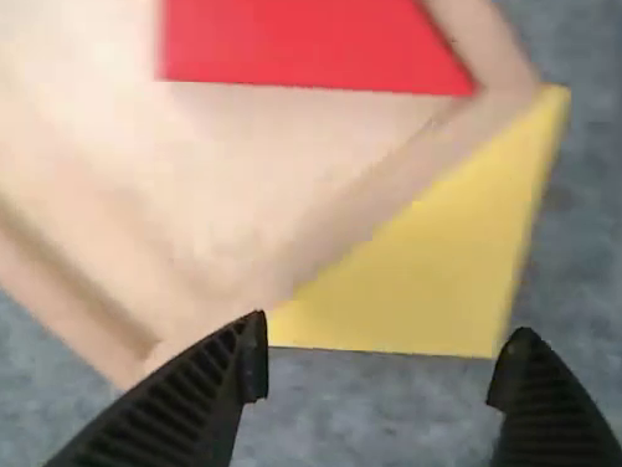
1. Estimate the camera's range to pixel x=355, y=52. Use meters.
Around 0.128 meters.
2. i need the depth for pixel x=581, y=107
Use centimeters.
Somewhere near 14.5 centimeters.
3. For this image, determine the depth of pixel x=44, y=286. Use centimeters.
Approximately 14.7 centimeters.
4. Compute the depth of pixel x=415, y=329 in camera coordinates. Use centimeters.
Roughly 15.4 centimeters from the viewpoint.
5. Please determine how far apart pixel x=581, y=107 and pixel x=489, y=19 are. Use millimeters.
~35 millimeters
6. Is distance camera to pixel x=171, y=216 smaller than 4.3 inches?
No.
